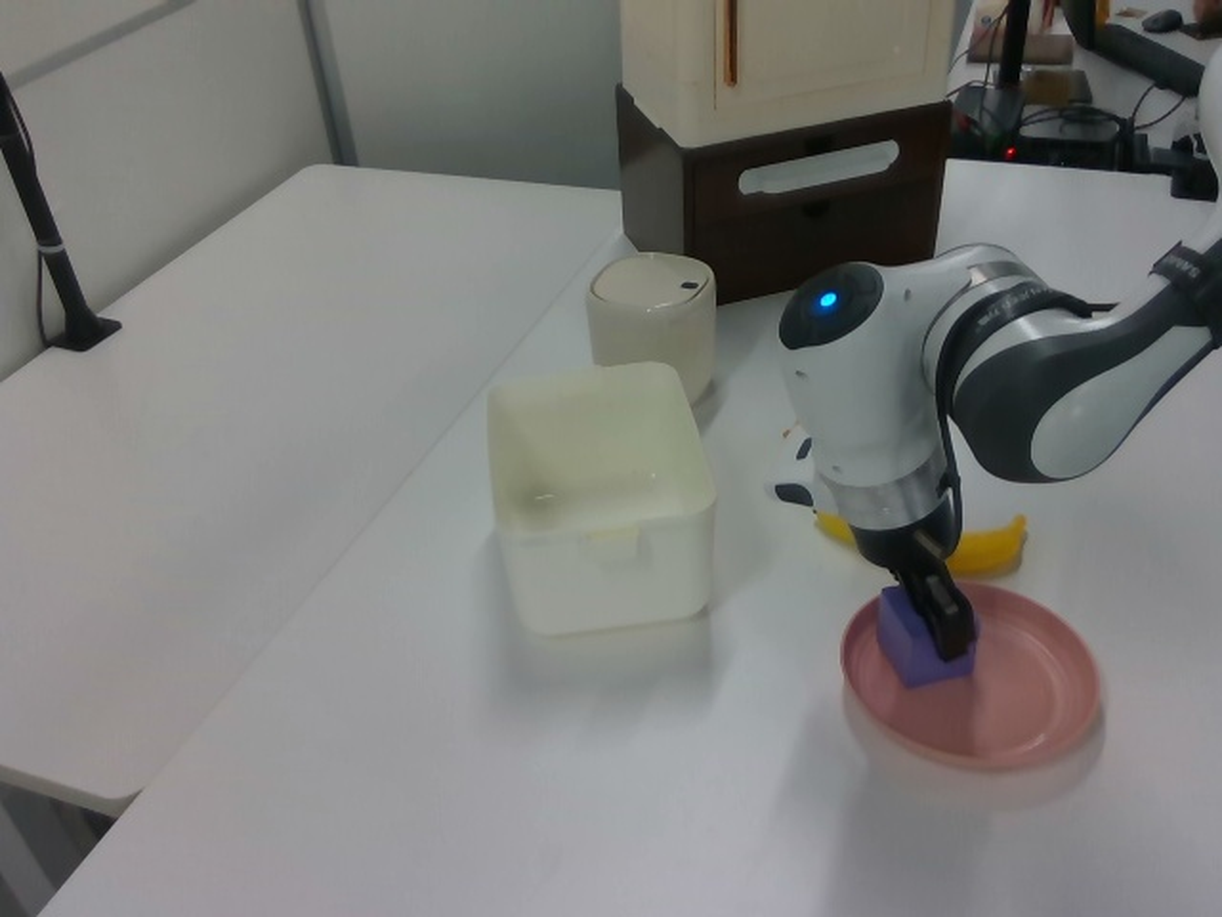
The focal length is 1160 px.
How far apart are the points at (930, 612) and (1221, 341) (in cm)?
30.0
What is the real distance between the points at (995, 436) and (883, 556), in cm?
18.6
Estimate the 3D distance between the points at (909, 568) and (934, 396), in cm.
14.0
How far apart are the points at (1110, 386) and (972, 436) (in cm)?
8.1
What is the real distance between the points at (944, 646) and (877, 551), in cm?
9.8
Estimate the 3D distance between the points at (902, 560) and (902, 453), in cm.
10.9
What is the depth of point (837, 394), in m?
0.721
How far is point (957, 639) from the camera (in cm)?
87.3
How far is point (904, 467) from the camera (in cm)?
76.5
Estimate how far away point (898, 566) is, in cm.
84.1
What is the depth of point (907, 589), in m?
0.875
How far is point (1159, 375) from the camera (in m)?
0.664
